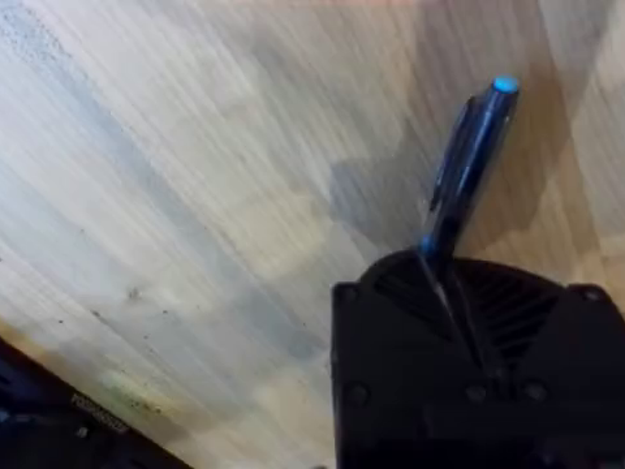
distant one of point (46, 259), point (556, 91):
Point (46, 259)
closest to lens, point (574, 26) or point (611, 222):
Point (574, 26)
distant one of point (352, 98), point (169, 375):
Point (169, 375)
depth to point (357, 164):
7.1 inches
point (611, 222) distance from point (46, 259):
9.6 inches
